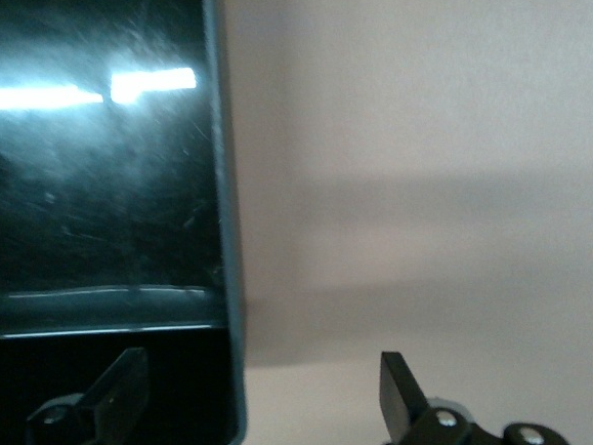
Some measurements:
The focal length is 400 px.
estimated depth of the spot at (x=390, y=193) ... 9.8 inches
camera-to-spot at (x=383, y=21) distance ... 9.0 inches
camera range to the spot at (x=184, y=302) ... 10.1 inches
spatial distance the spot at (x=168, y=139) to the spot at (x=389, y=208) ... 5.6 inches
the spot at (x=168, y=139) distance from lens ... 9.4 inches
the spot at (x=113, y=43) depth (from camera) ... 8.9 inches
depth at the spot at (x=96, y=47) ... 8.9 inches
